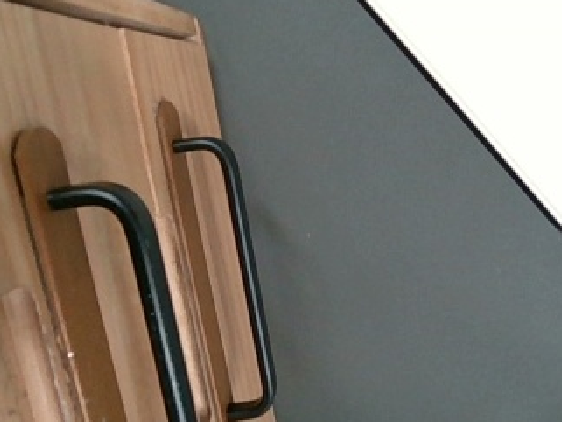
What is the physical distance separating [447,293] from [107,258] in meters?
0.308

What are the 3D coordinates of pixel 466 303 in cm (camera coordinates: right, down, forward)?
(14.3, 7.2, 50.8)

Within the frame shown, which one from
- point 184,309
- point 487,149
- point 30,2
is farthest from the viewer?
point 487,149

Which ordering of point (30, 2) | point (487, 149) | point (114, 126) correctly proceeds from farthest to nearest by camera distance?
point (487, 149), point (114, 126), point (30, 2)

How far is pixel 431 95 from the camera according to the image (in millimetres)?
482

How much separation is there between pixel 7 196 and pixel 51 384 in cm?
6.2

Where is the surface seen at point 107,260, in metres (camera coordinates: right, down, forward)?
(-0.068, 0.020, 0.275)

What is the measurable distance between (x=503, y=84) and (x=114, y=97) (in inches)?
11.18

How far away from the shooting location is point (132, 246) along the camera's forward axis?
0.233 metres

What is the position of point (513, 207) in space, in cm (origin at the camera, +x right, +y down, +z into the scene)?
(17.3, -0.3, 48.8)

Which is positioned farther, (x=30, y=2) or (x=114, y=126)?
(x=114, y=126)

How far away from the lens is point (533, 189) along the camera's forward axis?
18.89 inches

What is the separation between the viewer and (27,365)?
0.213 metres

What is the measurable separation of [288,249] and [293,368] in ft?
0.324

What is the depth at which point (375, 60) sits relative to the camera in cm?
48.2

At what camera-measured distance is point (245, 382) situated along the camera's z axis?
0.461 m

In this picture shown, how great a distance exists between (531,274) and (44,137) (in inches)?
14.97

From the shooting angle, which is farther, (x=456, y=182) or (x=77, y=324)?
(x=456, y=182)

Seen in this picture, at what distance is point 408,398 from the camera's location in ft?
1.740

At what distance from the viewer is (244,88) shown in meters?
0.500

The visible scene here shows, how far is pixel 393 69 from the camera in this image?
482 mm

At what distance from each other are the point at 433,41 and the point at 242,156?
162 millimetres

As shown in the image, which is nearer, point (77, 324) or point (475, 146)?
point (77, 324)
